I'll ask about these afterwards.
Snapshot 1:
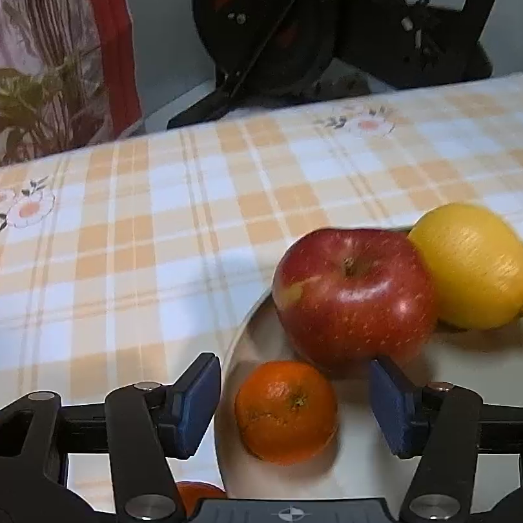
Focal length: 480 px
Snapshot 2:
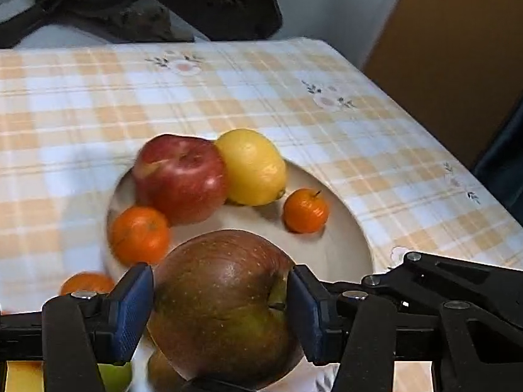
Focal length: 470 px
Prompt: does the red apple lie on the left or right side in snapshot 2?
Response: left

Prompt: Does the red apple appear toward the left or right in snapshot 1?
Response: right

